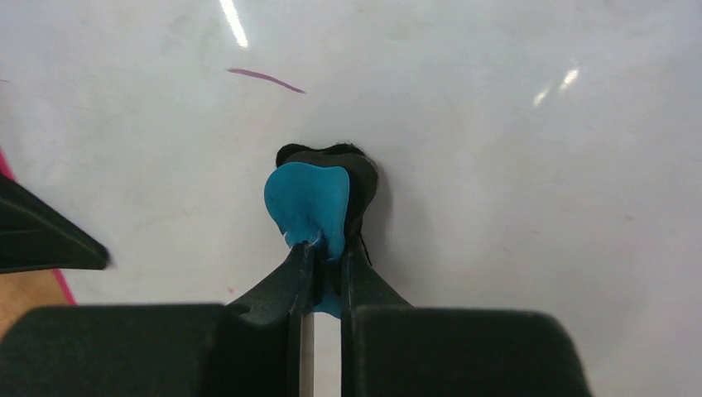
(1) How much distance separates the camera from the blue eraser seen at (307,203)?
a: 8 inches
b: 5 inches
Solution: b
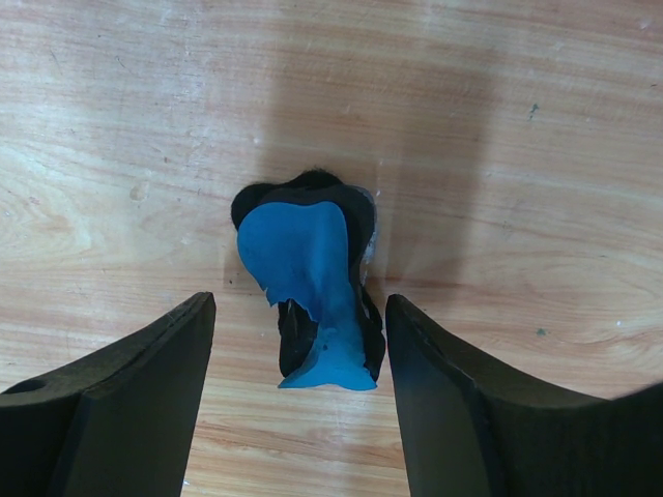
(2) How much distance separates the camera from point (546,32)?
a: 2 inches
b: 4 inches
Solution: b
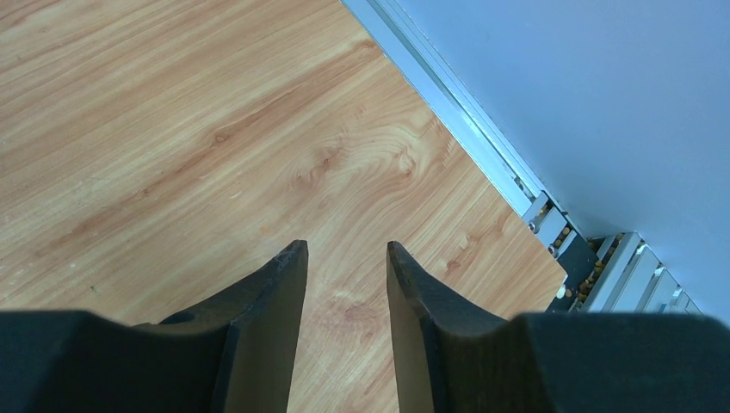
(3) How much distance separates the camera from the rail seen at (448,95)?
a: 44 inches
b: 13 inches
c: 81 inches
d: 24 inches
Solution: b
